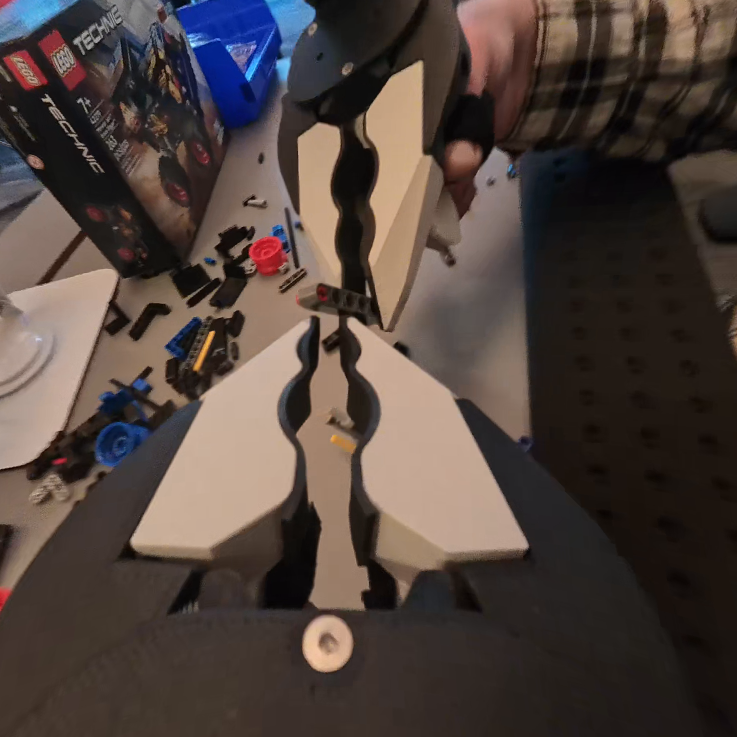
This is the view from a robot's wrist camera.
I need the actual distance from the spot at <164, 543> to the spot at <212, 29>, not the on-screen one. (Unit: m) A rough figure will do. approx. 0.82 metres
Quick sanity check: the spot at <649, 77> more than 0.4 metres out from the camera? no
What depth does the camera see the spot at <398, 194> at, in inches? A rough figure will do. approx. 6 inches
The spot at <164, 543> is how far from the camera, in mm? approx. 62 millimetres
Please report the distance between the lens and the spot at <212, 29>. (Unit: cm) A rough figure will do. approx. 61 centimetres
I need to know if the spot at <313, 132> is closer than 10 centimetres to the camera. no
